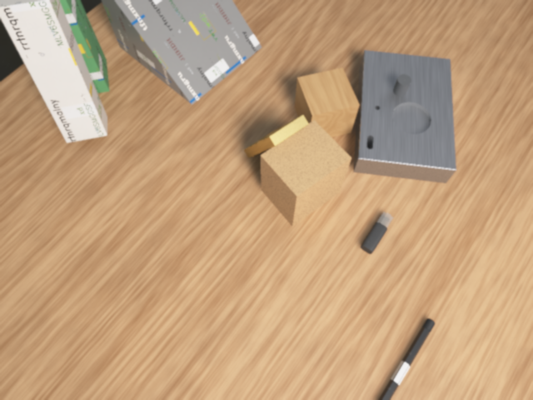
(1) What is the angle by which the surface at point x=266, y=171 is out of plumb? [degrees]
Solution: 0
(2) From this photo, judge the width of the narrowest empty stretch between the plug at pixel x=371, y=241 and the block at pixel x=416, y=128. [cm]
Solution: 5
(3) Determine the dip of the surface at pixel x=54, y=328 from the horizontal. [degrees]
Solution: 0
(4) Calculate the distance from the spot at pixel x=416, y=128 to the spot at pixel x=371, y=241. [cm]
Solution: 14
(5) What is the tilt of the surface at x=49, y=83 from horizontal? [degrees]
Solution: 75
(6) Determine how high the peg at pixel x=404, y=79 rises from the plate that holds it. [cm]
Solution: 2
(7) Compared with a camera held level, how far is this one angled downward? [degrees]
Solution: 65
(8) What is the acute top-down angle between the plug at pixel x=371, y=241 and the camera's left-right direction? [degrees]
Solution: 55
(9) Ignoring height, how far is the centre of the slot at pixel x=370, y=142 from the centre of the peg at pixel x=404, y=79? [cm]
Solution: 8
